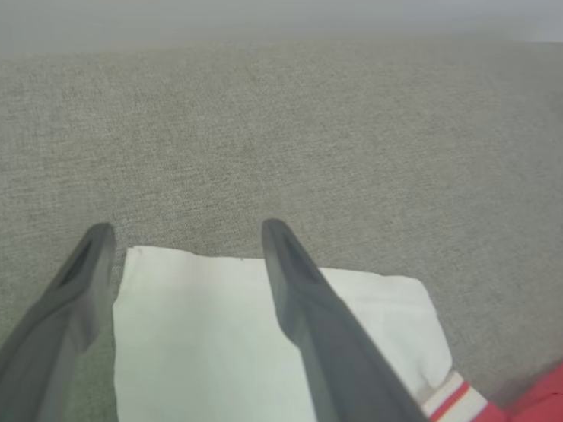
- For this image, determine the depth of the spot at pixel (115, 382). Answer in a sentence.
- I'd say 0.136 m.
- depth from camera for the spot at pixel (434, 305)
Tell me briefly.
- Around 0.211 m.
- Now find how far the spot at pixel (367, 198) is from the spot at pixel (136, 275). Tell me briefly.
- About 0.137 m, straight-line.
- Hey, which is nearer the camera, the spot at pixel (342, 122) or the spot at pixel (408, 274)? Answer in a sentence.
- The spot at pixel (408, 274) sits closer.
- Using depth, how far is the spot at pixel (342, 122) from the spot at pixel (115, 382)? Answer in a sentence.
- The distance is about 0.201 m.
